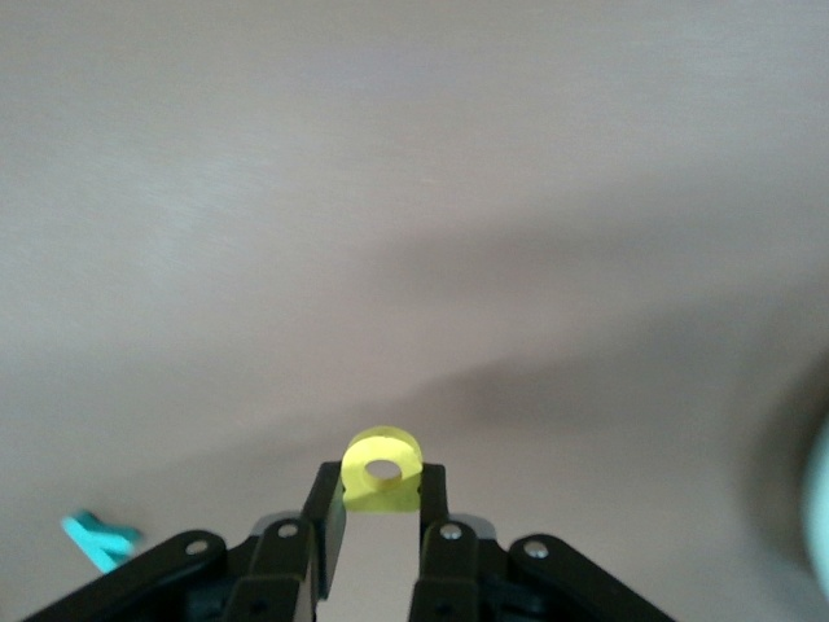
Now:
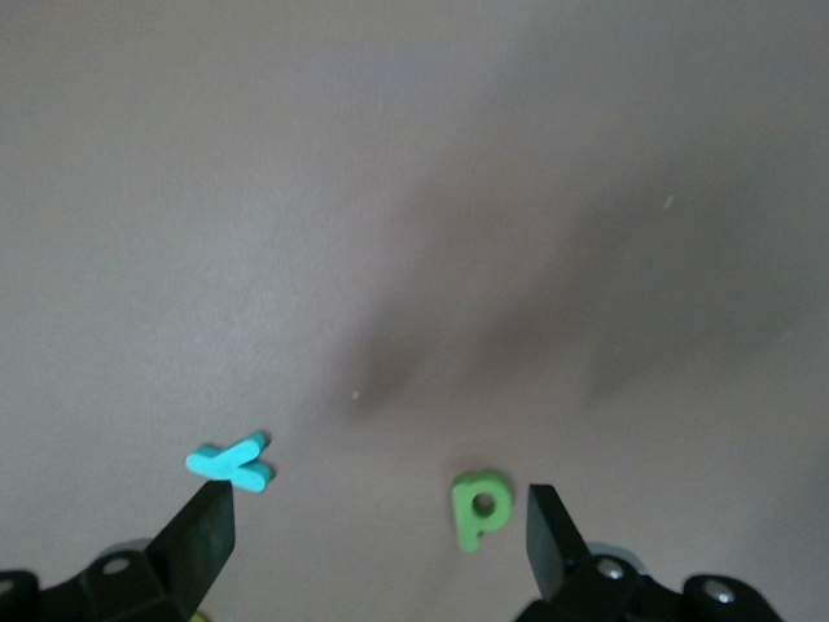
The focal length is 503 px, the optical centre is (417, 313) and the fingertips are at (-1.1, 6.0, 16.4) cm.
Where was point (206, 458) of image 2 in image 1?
[83, 530]
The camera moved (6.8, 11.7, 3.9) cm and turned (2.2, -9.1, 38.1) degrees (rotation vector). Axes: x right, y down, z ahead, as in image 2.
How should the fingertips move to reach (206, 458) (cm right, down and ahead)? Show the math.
Match in image 1: (83, 530)
Lens distortion: small
Without the rotation = (83, 530) rotated by (-2.2, 9.1, -38.1) degrees = (372, 668)
Parallax in y = 668 − 458 = 210 px
Pixels from centre = 668 − 313 = 355 px
Depth = (focal length × move down − pixels from centre × move ahead) / parallax = (503 × 11.7 − 355 × 3.9) / 210 = (5885.1 − 1384.5) / 210 = 4500.6 / 210 = 21.4 cm
Right of the camera = (x − centre x) × depth / focal length = (206 − 417) × 21.4 / 503 = -9.0 cm
Down from the camera = (y − centre y) × depth / focal length = (458 − 313) × 21.4 / 503 = 6.2 cm
Offset = (right, down, depth) − fingertips = (-9.0, 6.2, 21.4) − (-1.1, 6.0, 16.4) = (-7.9, 0.2, 5.0) cm
If I closed now, would that point be between the fingertips? no
